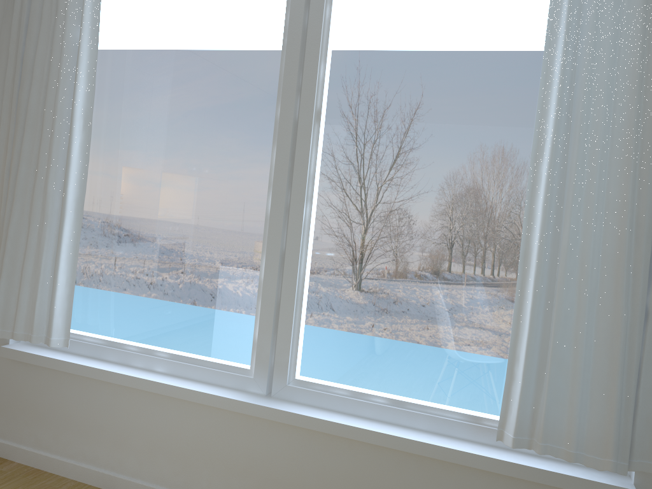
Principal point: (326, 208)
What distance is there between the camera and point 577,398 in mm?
1821

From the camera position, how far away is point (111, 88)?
2.72 m

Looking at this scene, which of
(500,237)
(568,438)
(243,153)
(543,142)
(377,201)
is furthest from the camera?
(243,153)

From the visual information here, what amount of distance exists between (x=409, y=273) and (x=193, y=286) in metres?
0.98

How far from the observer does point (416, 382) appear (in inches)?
86.9

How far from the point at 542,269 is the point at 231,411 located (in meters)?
1.37

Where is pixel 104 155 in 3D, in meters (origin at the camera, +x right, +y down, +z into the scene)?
(-1.07, -0.26, 2.72)

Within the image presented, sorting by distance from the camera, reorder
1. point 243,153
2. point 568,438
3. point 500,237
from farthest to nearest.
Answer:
point 243,153 → point 500,237 → point 568,438

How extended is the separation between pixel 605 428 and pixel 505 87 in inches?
48.2

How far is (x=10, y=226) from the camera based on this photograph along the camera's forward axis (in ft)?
8.54

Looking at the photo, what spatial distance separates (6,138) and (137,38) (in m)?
0.80

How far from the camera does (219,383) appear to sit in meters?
2.45

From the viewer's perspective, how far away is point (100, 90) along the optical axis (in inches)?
108

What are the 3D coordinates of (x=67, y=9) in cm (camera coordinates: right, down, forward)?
(-119, -92, 259)

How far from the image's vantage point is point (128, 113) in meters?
2.68

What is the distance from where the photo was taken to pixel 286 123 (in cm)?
238

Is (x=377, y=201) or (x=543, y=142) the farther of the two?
(x=377, y=201)

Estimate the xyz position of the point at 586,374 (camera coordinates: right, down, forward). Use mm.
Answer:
(843, 537, 1826)

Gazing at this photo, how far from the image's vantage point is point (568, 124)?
6.39 ft

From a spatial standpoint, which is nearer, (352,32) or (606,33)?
(606,33)

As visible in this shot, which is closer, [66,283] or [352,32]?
[352,32]

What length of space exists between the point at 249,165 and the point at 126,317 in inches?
37.1

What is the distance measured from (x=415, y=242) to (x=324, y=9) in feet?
3.39
